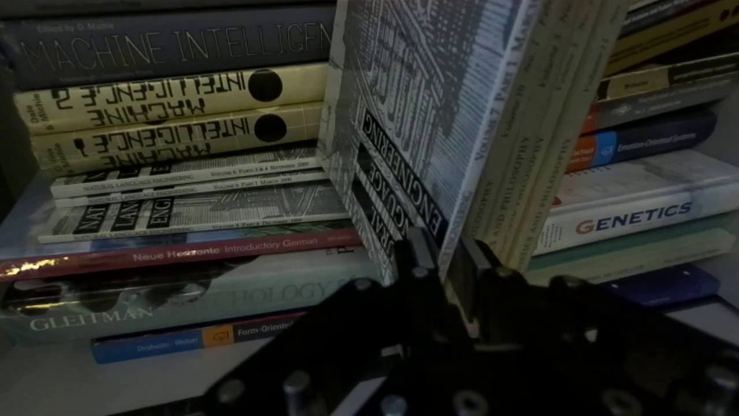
**If I'm looking through this camera, how far away is the surface at column 530, row 234 in inches? Leave out the unit.**
7.1

**which one closer to camera, the surface at column 135, row 197 or the thin journal seen at column 415, row 110?**
thin journal seen at column 415, row 110

**Please report the distance between the lens and the surface at column 105, row 134. In inches, please. Leave out the unit.**
10.4

**In the actual world, the surface at column 135, row 197 is how far from the surface at column 659, row 302 in inches? Leave out the unit.**
20.2

**what is distance of the surface at column 631, row 196 to the camera
In inches, please. Leave out the unit.**
14.8

